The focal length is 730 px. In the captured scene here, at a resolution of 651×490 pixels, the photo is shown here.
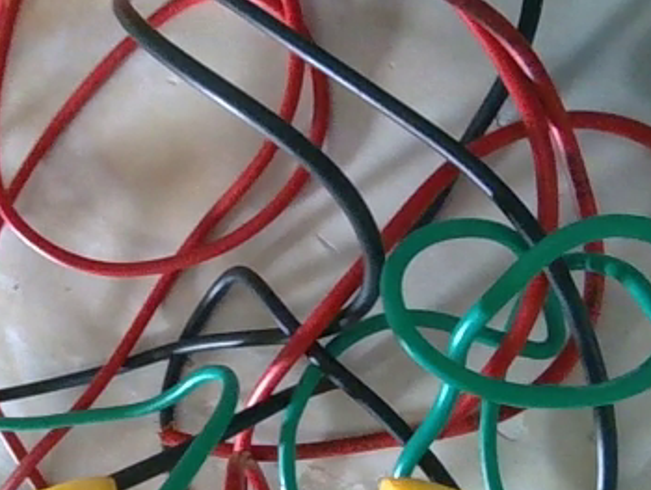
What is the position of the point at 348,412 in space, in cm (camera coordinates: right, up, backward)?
(0.4, -3.3, -14.8)

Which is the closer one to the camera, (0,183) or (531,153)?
(531,153)

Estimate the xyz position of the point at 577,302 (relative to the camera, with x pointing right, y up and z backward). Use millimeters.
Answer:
(40, -9, -121)

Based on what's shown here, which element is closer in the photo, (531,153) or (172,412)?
(531,153)

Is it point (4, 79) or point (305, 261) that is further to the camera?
point (4, 79)

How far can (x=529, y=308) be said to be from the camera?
4.94 inches

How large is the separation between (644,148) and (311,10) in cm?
6.7

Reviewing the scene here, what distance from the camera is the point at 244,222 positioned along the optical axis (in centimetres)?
15.4

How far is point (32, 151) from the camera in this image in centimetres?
17.0

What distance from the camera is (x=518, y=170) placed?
0.445ft

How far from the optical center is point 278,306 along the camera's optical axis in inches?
5.84

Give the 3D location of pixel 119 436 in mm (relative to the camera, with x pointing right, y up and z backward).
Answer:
(-48, -45, -167)

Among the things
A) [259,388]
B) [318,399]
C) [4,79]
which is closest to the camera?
[259,388]

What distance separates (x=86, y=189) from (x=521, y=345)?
0.338 feet

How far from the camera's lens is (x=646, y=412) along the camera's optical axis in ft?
0.426

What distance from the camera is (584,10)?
0.131 metres

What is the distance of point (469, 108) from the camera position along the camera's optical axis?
138mm

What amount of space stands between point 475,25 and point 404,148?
2.7 centimetres

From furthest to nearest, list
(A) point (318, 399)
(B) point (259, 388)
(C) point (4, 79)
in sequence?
(C) point (4, 79) > (A) point (318, 399) > (B) point (259, 388)

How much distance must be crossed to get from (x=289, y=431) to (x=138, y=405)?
42 mm

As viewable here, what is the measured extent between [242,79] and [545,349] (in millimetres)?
80

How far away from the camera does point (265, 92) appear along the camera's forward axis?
0.152 meters

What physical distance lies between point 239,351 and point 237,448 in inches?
0.80
